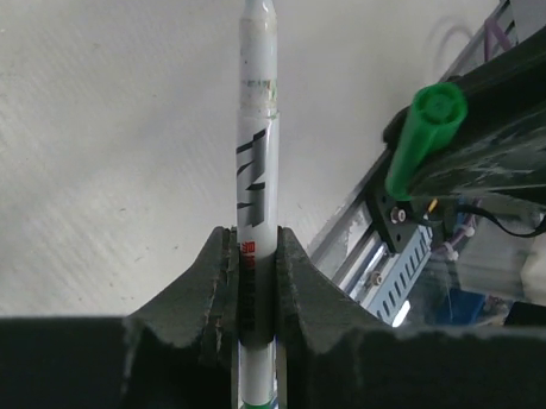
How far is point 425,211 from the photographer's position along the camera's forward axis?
418 mm

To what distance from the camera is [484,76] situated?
12.1cm

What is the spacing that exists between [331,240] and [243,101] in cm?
24.4

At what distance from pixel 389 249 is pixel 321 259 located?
8.8 cm

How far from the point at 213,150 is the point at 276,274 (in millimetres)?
148

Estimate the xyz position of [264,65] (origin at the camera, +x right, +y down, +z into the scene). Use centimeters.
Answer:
(-0.2, -2.9, 9.7)

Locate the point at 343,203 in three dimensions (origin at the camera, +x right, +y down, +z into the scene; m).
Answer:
(0.051, -0.001, 0.342)

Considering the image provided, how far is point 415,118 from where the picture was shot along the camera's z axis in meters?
0.11

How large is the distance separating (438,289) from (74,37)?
0.40 meters

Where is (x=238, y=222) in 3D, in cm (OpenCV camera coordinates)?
(-0.9, 0.5, 11.7)

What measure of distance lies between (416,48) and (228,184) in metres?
0.25

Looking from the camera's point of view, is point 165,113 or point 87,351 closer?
point 87,351

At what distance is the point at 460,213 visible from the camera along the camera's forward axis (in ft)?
1.58

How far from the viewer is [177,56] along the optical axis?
0.23 metres

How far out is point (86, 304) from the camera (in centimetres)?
20.6

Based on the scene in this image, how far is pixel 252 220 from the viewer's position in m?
0.12

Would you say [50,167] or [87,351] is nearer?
[87,351]

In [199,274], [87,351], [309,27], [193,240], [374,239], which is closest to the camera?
[87,351]

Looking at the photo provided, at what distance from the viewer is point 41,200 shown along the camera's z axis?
0.622ft

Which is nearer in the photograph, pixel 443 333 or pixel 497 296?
pixel 443 333

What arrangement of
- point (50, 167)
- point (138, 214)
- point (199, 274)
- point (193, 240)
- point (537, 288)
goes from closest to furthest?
point (199, 274) → point (50, 167) → point (138, 214) → point (193, 240) → point (537, 288)

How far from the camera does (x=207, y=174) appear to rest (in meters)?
0.25

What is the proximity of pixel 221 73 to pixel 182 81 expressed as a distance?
0.03 meters
